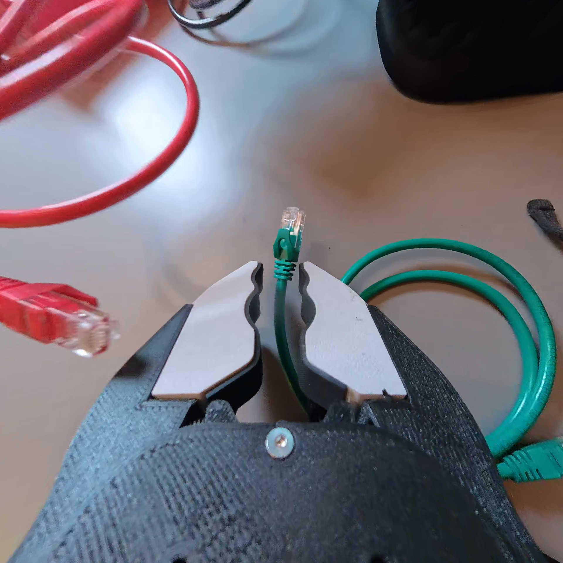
Query: From the viewpoint of this shot, is the surface at <175, 194> under 9 in away? (yes/no)
Result: Yes.
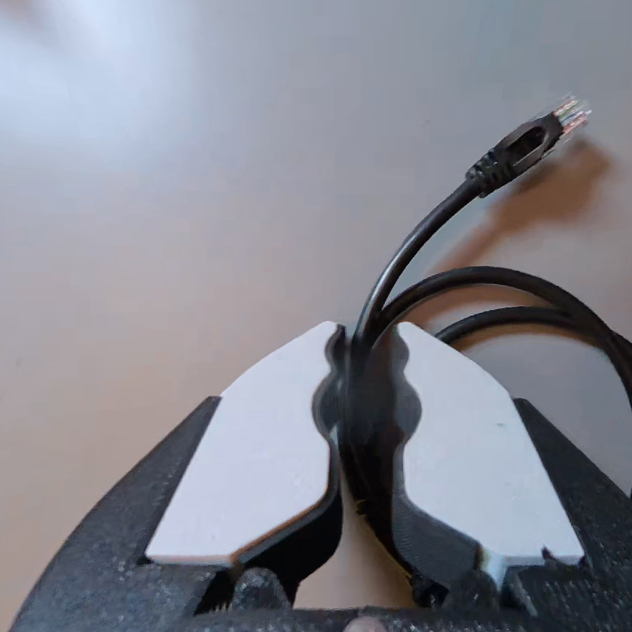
Query: From the viewpoint of this shot, is the surface at <171, 68> under 12 in away? (yes/no)
Result: Yes.
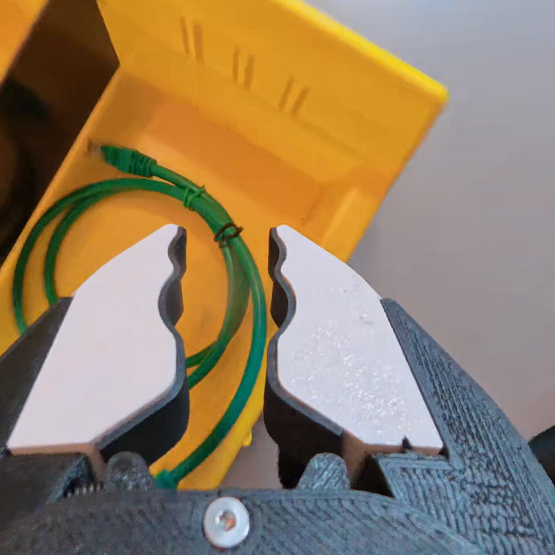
Query: From the viewpoint of this shot, is the surface at <103, 229> under 3 in away? (yes/no)
Result: No.
